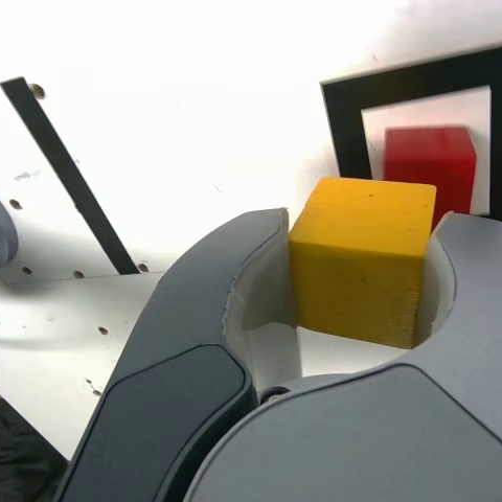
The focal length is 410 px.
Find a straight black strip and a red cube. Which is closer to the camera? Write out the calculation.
Straight black strip: pixel (69, 177), depth ~ 27.6 cm
Red cube: pixel (433, 168), depth ~ 18.0 cm
Comparison: 18.0 < 27.6
Closer to the camera: red cube
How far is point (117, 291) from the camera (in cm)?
33.7
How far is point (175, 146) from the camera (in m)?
0.25
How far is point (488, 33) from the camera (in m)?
0.18
